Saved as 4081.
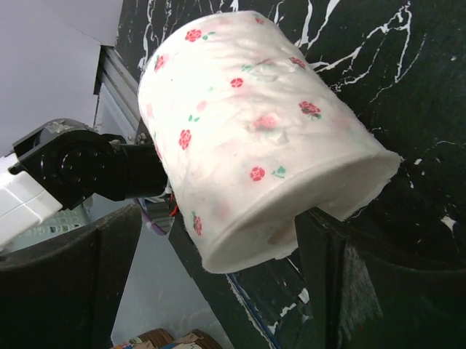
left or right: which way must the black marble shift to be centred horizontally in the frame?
Left.
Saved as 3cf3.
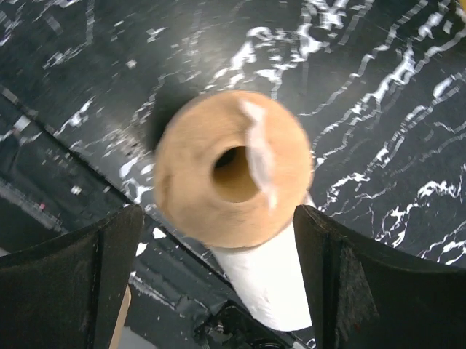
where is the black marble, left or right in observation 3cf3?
Right.
